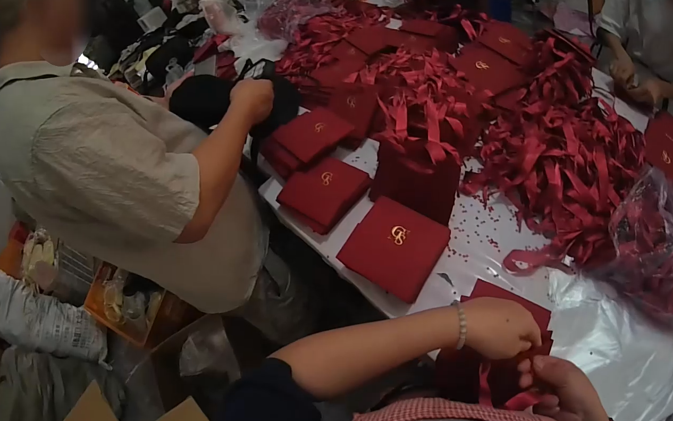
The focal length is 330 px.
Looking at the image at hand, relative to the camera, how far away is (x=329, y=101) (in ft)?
2.647

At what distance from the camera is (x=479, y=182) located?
60.1 centimetres

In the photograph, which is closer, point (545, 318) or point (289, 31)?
point (545, 318)

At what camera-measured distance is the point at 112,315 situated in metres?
1.338

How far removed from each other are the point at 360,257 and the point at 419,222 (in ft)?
0.387

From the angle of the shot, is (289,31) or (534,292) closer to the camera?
(534,292)

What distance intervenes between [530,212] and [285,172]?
512 mm

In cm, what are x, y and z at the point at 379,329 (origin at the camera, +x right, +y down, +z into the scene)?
(4.3, 11.6, 30.3)

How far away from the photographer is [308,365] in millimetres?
300

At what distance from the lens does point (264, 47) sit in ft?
3.753

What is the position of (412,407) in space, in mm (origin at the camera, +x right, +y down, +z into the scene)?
(70, 171, 244)

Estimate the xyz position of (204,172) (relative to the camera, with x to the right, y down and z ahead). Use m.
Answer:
(-0.176, -0.054, 0.413)

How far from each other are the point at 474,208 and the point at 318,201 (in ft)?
0.980

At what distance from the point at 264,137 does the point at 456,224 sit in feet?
1.672

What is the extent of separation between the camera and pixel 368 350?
0.293 metres

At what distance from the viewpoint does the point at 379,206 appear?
0.569 m

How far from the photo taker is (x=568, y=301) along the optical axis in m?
0.439

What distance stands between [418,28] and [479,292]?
2.526 ft

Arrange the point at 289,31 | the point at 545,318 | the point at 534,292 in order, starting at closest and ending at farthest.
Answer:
the point at 545,318 < the point at 534,292 < the point at 289,31

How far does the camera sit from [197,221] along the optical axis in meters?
0.403

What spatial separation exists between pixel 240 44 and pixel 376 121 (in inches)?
31.67

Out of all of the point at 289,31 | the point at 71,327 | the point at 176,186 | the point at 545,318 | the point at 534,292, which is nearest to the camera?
the point at 176,186
